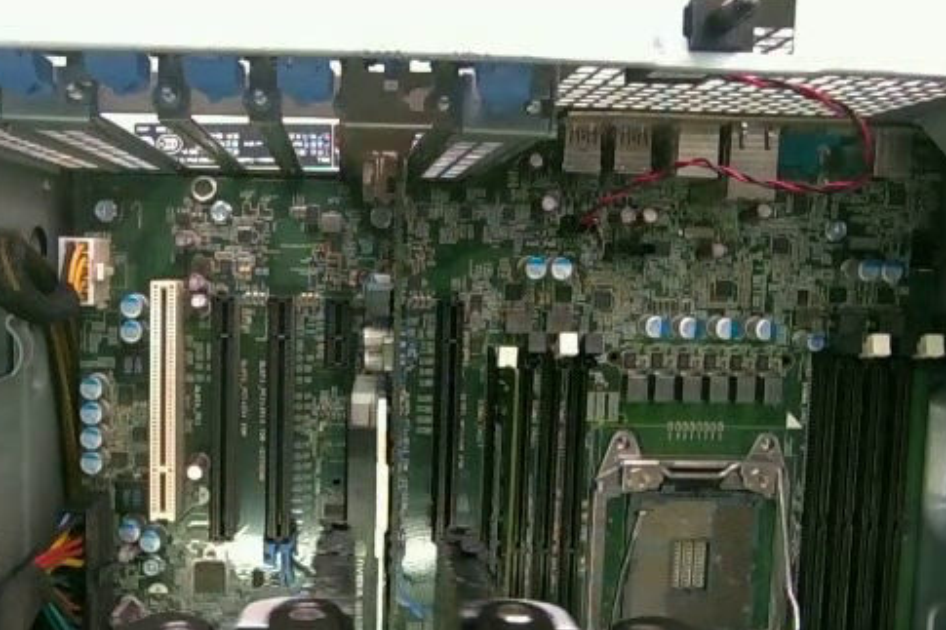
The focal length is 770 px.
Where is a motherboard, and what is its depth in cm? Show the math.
Position in the image: (650, 383)
Edges: (89, 485), (877, 411)
Span in the image = √((877 - 89)² + (485 - 411)²) = 791 px
Real span ≈ 29.7 cm
Depth = focal length × real span / span in the image = 770 × 29.7 / 791 = 28.9 cm
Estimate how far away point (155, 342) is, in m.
0.269
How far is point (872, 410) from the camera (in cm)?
28.8
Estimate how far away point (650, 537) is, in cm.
29.0
